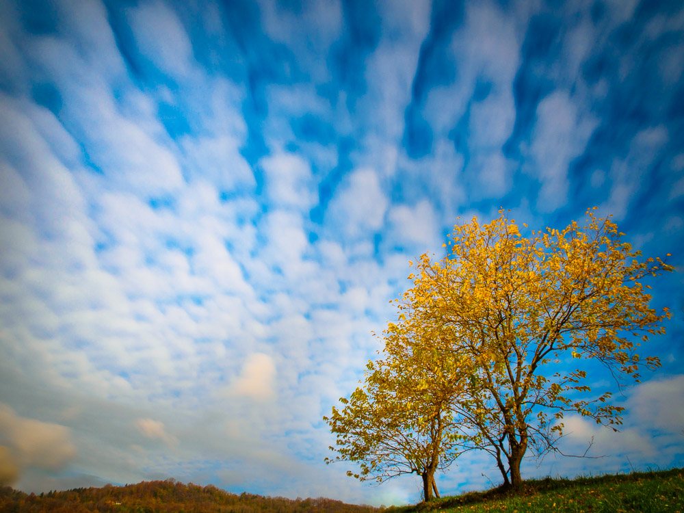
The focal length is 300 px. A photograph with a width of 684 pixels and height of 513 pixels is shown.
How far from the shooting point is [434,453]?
20.8 metres

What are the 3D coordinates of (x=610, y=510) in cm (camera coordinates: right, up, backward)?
(716, -678, -797)

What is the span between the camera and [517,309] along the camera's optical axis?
15953 mm

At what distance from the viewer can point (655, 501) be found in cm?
752

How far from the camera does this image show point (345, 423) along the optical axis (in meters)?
21.9

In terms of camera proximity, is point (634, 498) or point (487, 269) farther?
point (487, 269)

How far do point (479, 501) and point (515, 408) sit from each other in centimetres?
576

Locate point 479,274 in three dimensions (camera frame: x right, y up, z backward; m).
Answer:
(7.56, -0.99, -16.38)

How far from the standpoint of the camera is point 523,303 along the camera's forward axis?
51.5ft

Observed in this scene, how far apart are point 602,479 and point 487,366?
6.27 meters

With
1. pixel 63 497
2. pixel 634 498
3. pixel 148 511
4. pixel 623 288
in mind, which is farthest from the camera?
pixel 148 511

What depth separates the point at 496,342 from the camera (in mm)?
16000

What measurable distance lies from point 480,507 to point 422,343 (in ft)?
24.4

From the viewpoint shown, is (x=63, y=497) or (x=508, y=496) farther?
(x=63, y=497)

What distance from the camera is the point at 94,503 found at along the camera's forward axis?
42469 mm

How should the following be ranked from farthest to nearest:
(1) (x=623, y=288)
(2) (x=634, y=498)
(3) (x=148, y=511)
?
(3) (x=148, y=511) → (1) (x=623, y=288) → (2) (x=634, y=498)

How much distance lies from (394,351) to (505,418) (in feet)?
22.1

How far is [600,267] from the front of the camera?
14.9m

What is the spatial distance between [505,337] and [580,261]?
522 centimetres

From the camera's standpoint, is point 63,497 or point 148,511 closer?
point 63,497

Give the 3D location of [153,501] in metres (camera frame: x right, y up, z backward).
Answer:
(-32.47, -42.26, -51.47)

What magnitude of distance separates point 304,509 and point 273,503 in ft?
67.2

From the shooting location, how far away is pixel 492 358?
15.3 m
